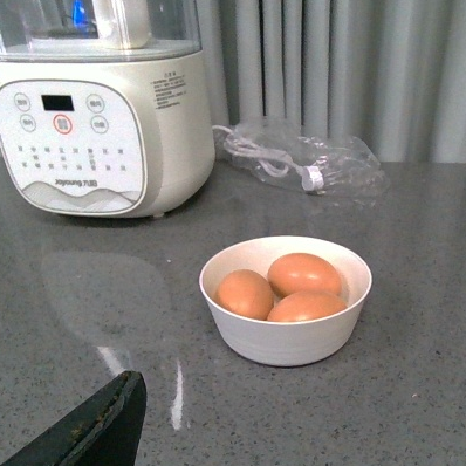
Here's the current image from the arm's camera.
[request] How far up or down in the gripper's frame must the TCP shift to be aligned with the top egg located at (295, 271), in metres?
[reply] down: 0.097
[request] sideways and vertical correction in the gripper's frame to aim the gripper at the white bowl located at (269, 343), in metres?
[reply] left: 0.020; down: 0.110
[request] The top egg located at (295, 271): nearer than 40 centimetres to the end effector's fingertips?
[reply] Yes
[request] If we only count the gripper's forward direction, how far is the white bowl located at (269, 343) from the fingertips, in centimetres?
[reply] 15.5
